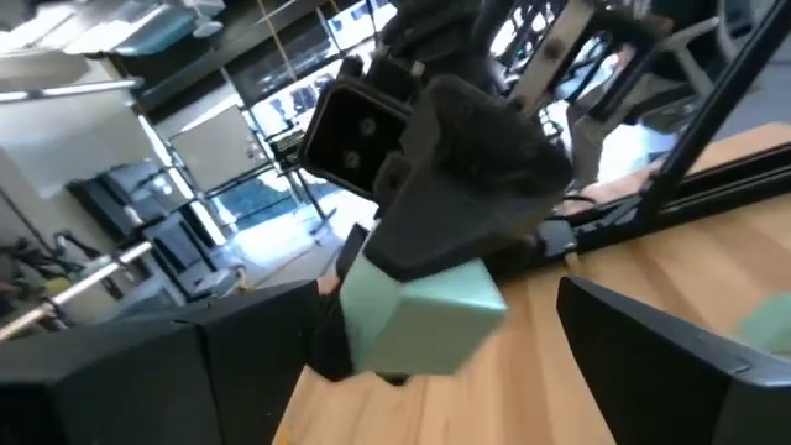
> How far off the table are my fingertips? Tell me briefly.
I'd estimate 0.208 m.
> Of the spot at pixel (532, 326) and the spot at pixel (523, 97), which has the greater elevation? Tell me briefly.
It's the spot at pixel (523, 97).
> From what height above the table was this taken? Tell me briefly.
The camera is at 0.262 m.
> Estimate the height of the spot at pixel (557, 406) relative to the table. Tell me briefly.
It's 0.000 m up.
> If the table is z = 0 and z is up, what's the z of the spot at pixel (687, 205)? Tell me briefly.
It's 0.018 m up.
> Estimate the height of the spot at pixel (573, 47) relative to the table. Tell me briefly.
Its height is 0.246 m.
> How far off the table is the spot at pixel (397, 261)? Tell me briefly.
Its height is 0.224 m.
